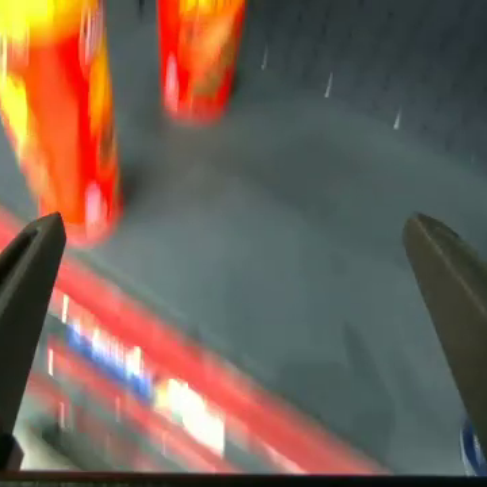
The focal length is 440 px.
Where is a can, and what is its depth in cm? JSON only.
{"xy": [200, 22], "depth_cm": 34.1}
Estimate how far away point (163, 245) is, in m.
0.34
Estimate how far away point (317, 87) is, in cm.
45.0
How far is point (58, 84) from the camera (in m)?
0.22
